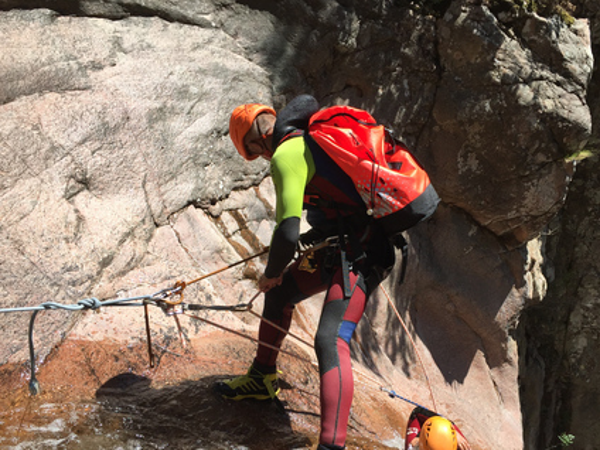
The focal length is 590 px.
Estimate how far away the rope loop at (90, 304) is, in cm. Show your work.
Edges: (77, 303), (102, 303)
Real span ≈ 12.9 cm
Apparent span = 102 - 77 = 25 px
Depth = focal length · real span / apparent span = 590 · 12.9 / 25 = 304.4 cm
